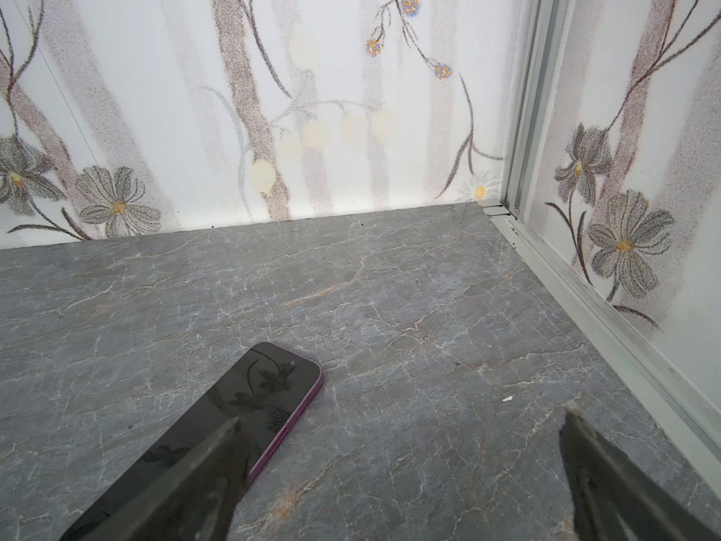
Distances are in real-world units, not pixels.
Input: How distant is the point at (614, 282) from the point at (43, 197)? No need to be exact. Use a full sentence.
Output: distance from the point at (43, 197) to the point at (614, 282) is roughly 74 cm
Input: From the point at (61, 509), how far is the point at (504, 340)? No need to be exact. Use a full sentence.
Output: Going straight from the point at (61, 509) to the point at (504, 340) covers 31 cm.
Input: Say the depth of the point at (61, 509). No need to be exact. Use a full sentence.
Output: From the lens, the point at (61, 509) is about 21 cm away.
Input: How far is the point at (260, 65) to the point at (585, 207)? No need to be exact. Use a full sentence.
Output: The straight-line distance between the point at (260, 65) and the point at (585, 207) is 45 cm.
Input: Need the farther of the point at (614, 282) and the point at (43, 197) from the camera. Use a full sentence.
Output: Of the point at (614, 282) and the point at (43, 197), the more remote from the camera is the point at (43, 197).
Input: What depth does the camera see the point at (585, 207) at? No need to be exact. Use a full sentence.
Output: In this image, the depth of the point at (585, 207) is roughly 35 cm.
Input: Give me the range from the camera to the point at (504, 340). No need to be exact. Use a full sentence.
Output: Looking through the camera, the point at (504, 340) is about 26 cm away.
